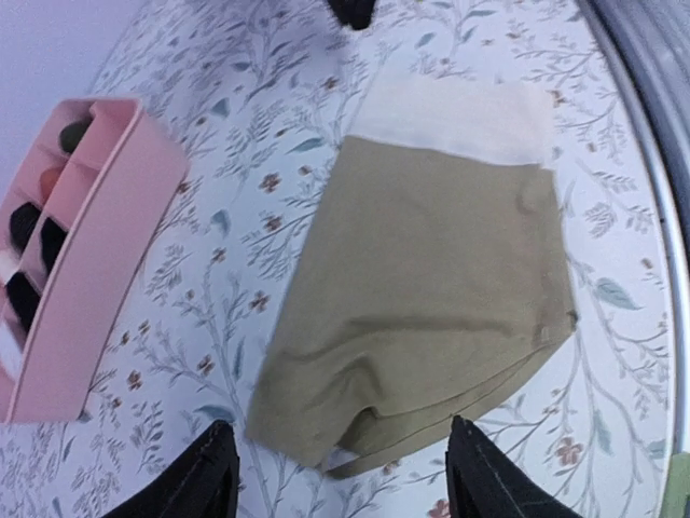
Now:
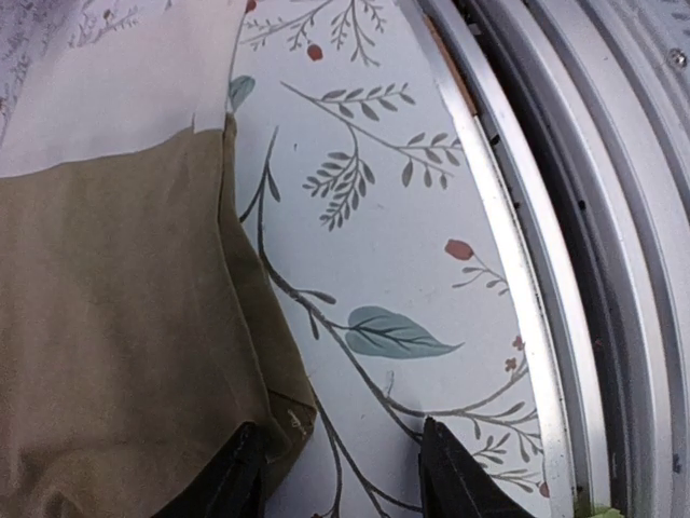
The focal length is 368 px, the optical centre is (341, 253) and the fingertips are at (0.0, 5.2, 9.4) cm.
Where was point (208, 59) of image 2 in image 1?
[541, 129]
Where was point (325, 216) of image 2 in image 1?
[592, 231]
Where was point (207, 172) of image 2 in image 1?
[544, 191]
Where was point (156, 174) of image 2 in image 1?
[510, 181]
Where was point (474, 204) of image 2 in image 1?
[655, 245]
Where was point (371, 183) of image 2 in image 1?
[614, 222]
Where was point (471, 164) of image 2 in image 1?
[656, 227]
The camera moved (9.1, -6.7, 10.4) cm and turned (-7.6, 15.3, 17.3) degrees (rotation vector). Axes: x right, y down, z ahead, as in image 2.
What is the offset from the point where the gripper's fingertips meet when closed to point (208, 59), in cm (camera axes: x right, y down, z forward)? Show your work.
Same point in image 1: (541, 129)
Lens distortion: too large to triangulate
Depth by eye ≈ 12.8 cm
Right of the camera ≈ -5.4 cm
Down from the camera ≈ -7.8 cm
From the fingertips = (right, down, depth) − fingertips = (-5.4, -7.8, 12.8) − (0.0, 5.2, 9.4) = (-5.4, -13.0, 3.4) cm
Between the fingers? no
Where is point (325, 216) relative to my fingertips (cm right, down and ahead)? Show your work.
Same point in image 1: (592, 231)
Lens distortion: too large to triangulate
Depth by eye ≈ 11.3 cm
Right of the camera = (x − centre x) × depth ÷ focal length = (325 − 341) × 11.3 ÷ 368 = -0.5 cm
Down from the camera = (y − centre y) × depth ÷ focal length = (216 − 253) × 11.3 ÷ 368 = -1.1 cm
From the fingertips = (right, down, depth) − fingertips = (-0.5, -1.1, 11.3) − (0.0, 5.2, 9.4) = (-0.5, -6.3, 1.9) cm
Between the fingers? no
